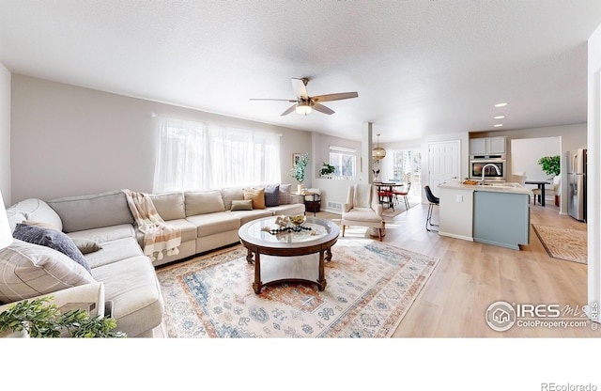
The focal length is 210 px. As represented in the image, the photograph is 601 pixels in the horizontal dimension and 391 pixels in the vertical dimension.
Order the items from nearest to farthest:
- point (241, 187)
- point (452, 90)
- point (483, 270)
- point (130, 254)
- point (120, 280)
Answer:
point (120, 280)
point (130, 254)
point (483, 270)
point (452, 90)
point (241, 187)

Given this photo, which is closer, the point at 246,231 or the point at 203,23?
the point at 203,23

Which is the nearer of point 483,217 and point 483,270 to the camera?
point 483,270

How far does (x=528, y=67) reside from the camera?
2373 millimetres

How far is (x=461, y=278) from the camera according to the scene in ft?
7.64

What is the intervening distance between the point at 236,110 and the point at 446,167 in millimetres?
6488

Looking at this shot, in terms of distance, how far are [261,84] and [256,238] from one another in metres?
1.98

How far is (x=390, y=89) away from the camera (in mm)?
3004

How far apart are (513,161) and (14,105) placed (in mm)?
12993

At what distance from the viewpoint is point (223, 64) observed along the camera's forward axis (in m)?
2.28

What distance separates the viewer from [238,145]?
461 centimetres

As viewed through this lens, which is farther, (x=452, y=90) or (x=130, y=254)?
(x=452, y=90)

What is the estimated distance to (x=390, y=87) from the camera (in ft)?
9.64

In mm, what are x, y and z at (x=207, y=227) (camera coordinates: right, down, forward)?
(-1312, 455, 3014)

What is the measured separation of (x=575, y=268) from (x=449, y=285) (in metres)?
1.69

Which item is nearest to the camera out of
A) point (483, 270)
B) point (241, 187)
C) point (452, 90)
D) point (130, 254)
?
point (130, 254)

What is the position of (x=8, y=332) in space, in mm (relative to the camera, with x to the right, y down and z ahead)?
(-1082, 507, 796)

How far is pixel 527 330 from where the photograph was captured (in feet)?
5.21

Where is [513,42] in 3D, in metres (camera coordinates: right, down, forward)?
(1.88, -1.35, 1.90)

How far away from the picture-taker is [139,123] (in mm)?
3391

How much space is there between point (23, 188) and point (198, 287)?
255 centimetres

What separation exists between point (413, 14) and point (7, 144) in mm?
4295

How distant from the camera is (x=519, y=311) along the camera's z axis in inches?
72.1
